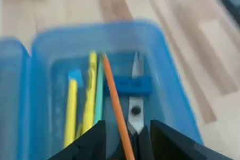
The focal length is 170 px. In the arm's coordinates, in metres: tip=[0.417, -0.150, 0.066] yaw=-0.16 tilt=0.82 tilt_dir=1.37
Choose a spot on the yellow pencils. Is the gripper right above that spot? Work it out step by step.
Yellow pencils: pixel (71, 109)
Spot straight below the gripper: (120, 148)
Error right in the image ≈ -0.050 m
Error up in the image ≈ 0.038 m
Image right, in the arm's axes = (cos(yaw), sin(yaw)) = (cos(-0.16), sin(-0.16)) = (0.987, -0.159)
Image up, in the arm's axes = (-sin(yaw), cos(yaw)) = (0.159, 0.987)
Move = error right × image right + error up × image up = -0.050 × (0.987, -0.159) + 0.038 × (0.159, 0.987) = (-0.043, 0.045) m
Goal = tip + move = (0.417, -0.150) + (-0.043, 0.045) = (0.374, -0.105) m
Distance to move = √((-0.043)² + 0.045²) = 0.062 m
Lined up (within 0.02 m)? 0.062 ≥ 0.02, so no
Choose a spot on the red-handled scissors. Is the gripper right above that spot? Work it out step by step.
Red-handled scissors: pixel (134, 107)
Spot straight below the gripper: (120, 148)
Error right in the image ≈ 0.016 m
Error up in the image ≈ 0.043 m
Image right, in the arm's axes = (cos(yaw), sin(yaw)) = (cos(-0.16), sin(-0.16)) = (0.987, -0.159)
Image up, in the arm's axes = (-sin(yaw), cos(yaw)) = (0.159, 0.987)
Move = error right × image right + error up × image up = 0.016 × (0.987, -0.159) + 0.043 × (0.159, 0.987) = (0.023, 0.040) m
Goal = tip + move = (0.417, -0.150) + (0.023, 0.040) = (0.440, -0.110) m
Distance to move = √(0.023² + 0.040²) = 0.046 m
Lined up (within 0.02 m)? 0.046 ≥ 0.02, so no
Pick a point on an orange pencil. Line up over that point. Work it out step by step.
Orange pencil: pixel (118, 115)
Spot straight below the gripper: (120, 148)
Error right in the image ≈ -0.001 m
Error up in the image ≈ 0.028 m
Image right, in the arm's axes = (cos(yaw), sin(yaw)) = (cos(-0.16), sin(-0.16)) = (0.987, -0.159)
Image up, in the arm's axes = (-sin(yaw), cos(yaw)) = (0.159, 0.987)
Move = error right × image right + error up × image up = -0.001 × (0.987, -0.159) + 0.028 × (0.159, 0.987) = (0.003, 0.028) m
Goal = tip + move = (0.417, -0.150) + (0.003, 0.028) = (0.420, -0.122) m
Distance to move = √(0.003² + 0.028²) = 0.028 m
Lined up before moving (within 0.02 m)? 0.028 ≥ 0.02, so no
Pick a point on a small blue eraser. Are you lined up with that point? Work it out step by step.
Small blue eraser: pixel (132, 84)
Spot straight below the gripper: (120, 148)
Error right in the image ≈ 0.015 m
Error up in the image ≈ 0.068 m
Image right, in the arm's axes = (cos(yaw), sin(yaw)) = (cos(-0.16), sin(-0.16)) = (0.987, -0.159)
Image up, in the arm's axes = (-sin(yaw), cos(yaw)) = (0.159, 0.987)
Move = error right × image right + error up × image up = 0.015 × (0.987, -0.159) + 0.068 × (0.159, 0.987) = (0.026, 0.065) m
Goal = tip + move = (0.417, -0.150) + (0.026, 0.065) = (0.443, -0.085) m
Distance to move = √(0.026² + 0.065²) = 0.070 m
Lined up (within 0.02 m)? 0.070 ≥ 0.02, so no
